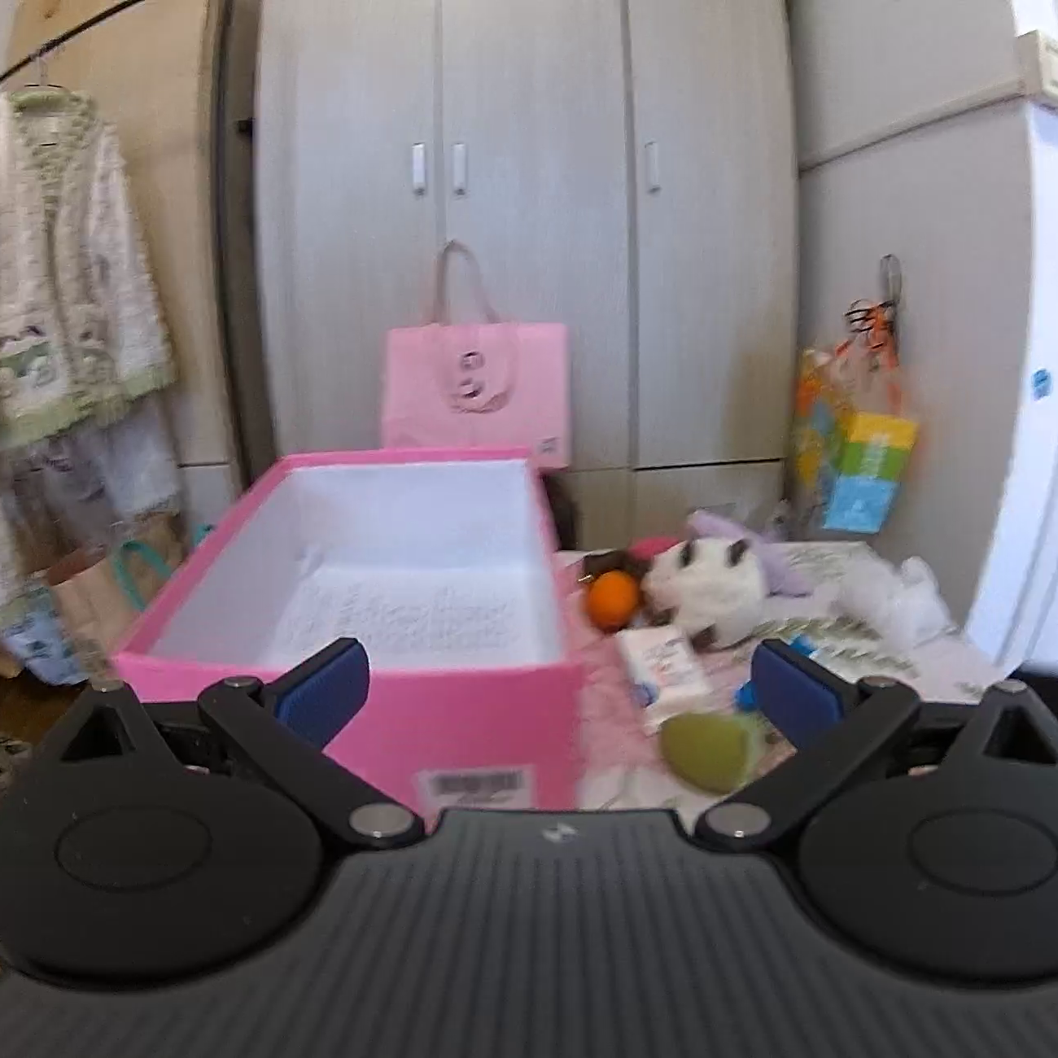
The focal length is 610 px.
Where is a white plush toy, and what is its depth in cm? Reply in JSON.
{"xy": [709, 585], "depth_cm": 39.1}
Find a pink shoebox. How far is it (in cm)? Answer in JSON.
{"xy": [424, 556], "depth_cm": 50.8}
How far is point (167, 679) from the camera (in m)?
0.211
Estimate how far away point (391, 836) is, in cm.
5.8
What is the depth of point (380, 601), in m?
0.468
